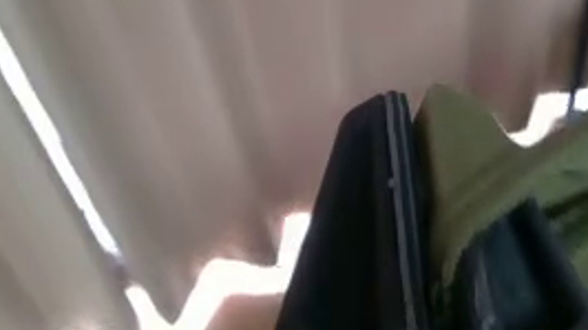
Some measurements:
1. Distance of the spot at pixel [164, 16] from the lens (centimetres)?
Around 82.7 cm.
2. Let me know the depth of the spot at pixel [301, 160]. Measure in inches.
42.6 in from the camera.
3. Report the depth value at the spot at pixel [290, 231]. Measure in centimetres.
117.7 cm.
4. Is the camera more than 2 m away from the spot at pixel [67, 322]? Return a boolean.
False
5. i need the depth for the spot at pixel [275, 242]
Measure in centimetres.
That's 117.6 cm.
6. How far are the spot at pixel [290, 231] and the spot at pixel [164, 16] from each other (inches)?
Somewhere around 18.4 in.
